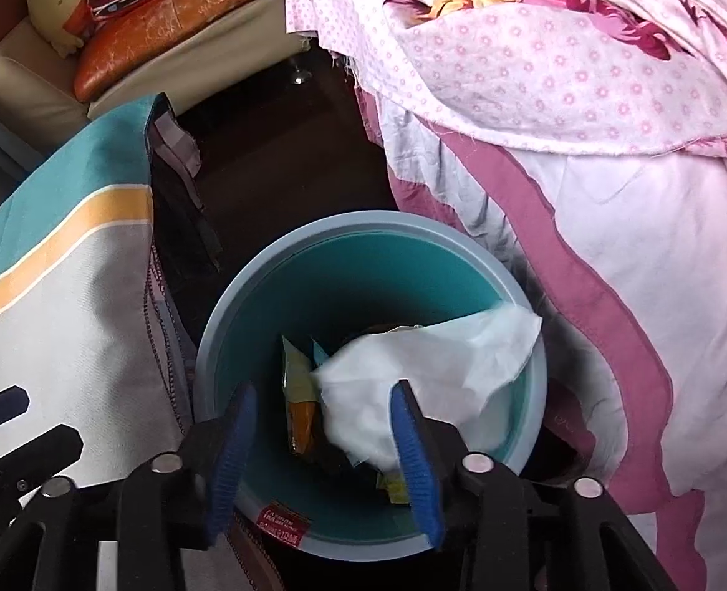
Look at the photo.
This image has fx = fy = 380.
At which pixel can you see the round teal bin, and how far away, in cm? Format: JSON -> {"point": [267, 306], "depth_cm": 29.6}
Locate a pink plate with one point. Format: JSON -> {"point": null}
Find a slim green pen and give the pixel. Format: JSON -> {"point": null}
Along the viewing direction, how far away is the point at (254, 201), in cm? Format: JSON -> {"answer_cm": 93.9}
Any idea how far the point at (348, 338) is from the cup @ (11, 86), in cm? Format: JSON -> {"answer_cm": null}
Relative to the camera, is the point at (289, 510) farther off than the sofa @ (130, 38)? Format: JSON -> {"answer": false}
